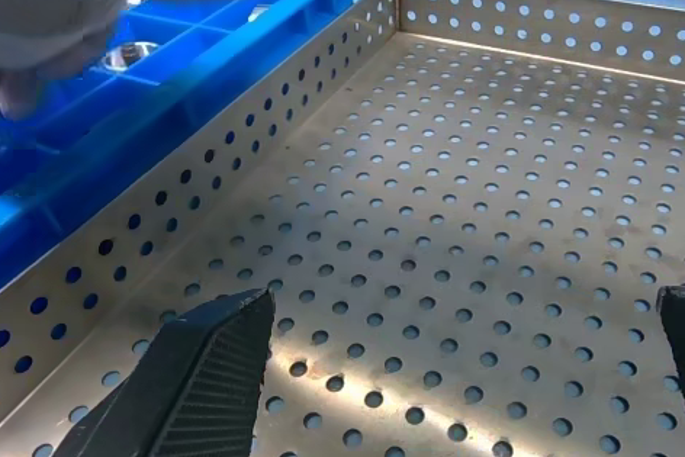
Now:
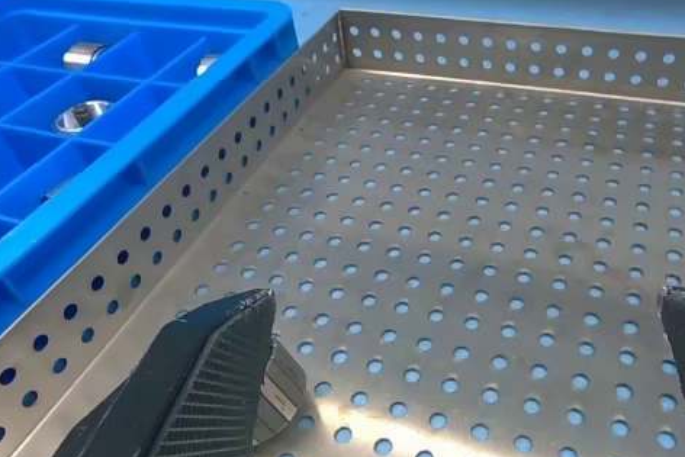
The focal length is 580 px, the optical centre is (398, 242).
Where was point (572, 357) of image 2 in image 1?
[615, 344]
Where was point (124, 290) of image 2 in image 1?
[159, 233]
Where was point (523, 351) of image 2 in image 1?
[563, 333]
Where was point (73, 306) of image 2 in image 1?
[108, 242]
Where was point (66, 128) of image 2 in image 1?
[112, 66]
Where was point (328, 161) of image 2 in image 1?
[374, 123]
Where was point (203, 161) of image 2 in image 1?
[249, 109]
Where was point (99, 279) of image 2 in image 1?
[136, 217]
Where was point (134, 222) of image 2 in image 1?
[175, 163]
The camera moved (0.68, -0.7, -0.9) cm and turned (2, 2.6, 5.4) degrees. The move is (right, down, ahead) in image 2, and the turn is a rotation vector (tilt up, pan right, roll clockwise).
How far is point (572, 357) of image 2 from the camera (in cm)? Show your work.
In image 1: (615, 344)
Lens distortion: small
Without the rotation = (615, 344) rotated by (-2, -2.6, -5.4) degrees = (596, 344)
Parallax in x = 596 - 572 = 24 px
Pixels from centre = 596 - 398 = 198 px
Depth = (focal length × move right - pixels from centre × move ahead) / parallax = (580 × 0.68 - 198 × (-0.9)) / 24 = (394.4 - (-178.2)) / 24 = 572.6 / 24 = 23.9 cm
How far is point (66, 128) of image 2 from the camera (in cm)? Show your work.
In image 1: (112, 66)
Lens distortion: small
Without the rotation = (112, 66) rotated by (-2, -2.6, -5.4) degrees = (67, 113)
Parallax in y = 113 - 128 = -15 px
Pixels from centre = 113 - 242 = -129 px
Depth = (focal length × move down - pixels from centre × move ahead) / parallax = (580 × (-0.7) - (-129) × (-0.9)) / (-15) = (-406 - 116.1) / (-15) = -522.1 / (-15) = 34.8 cm
